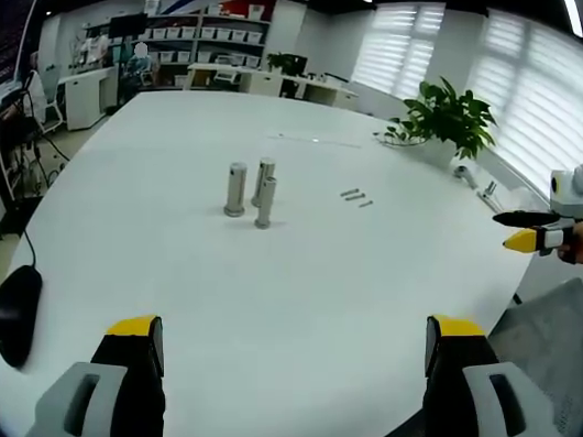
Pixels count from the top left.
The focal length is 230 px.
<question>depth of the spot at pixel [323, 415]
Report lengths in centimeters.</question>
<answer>12.9 cm</answer>
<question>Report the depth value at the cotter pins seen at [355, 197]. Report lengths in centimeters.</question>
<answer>39.8 cm</answer>
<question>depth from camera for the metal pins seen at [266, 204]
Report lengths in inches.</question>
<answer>10.4 in</answer>
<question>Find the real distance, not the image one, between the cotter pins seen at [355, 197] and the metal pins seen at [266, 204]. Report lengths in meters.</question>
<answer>0.196 m</answer>
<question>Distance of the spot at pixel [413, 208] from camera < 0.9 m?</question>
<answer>yes</answer>
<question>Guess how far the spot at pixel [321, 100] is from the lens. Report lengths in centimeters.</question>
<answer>331.0 cm</answer>
